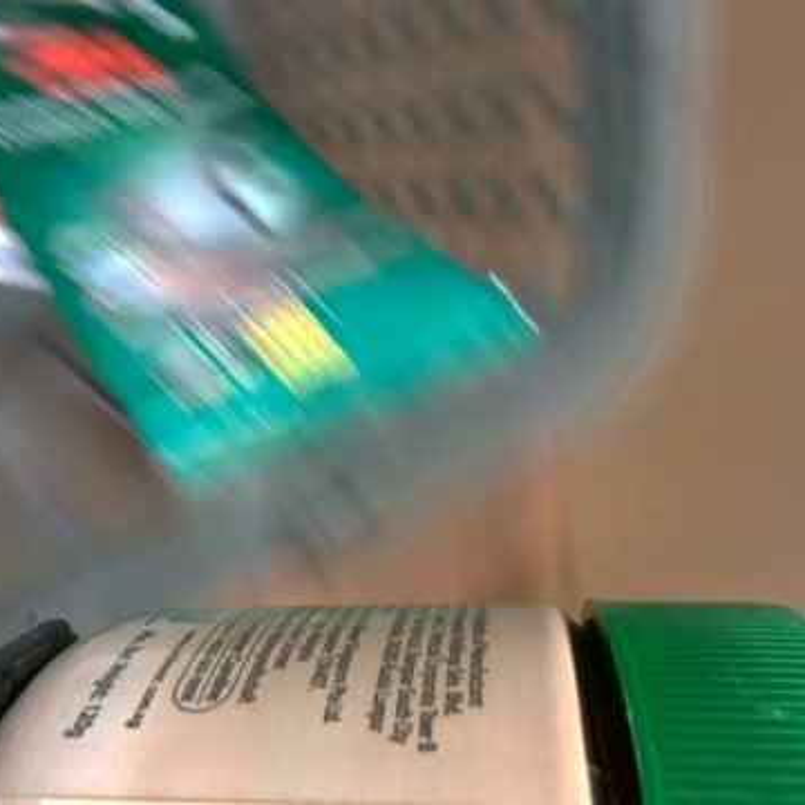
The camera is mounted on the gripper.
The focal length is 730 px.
Q: For the green packet located at (215, 269) to be deleted by the crop, which half of the frame should be trimmed off, right or left? Format: JSON
A: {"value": "left"}
Q: Is 'go left' good advice for getting the gripper to the green packet located at (215, 269), judging by the camera view? Format: JSON
A: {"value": "yes"}
Q: If this scene were split into depth-ordered layers for compositing, would the layer for the green packet located at (215, 269) sit above the layer for the ribbed green cap located at (763, 712)? Format: JSON
A: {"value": "no"}
Q: Which would a tape measure from the camera show a smaller reading for, the green packet located at (215, 269) or the ribbed green cap located at (763, 712)? Format: JSON
A: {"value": "the ribbed green cap"}
Q: To set a cup down right next to the ribbed green cap located at (763, 712), which side of the image should it go on, left or right? Format: JSON
A: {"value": "right"}
